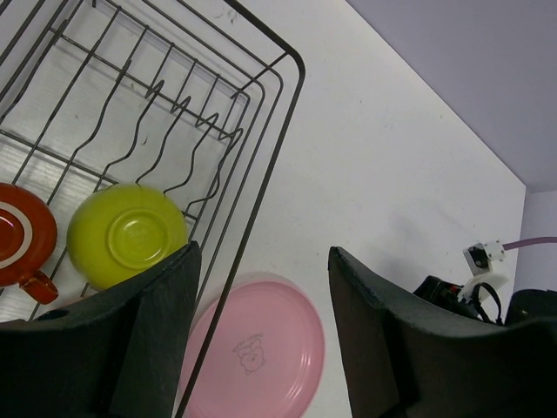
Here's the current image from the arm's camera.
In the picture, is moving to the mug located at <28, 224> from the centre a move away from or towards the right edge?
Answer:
away from
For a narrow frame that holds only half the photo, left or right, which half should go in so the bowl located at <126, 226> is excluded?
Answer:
right
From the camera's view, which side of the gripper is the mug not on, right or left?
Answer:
right
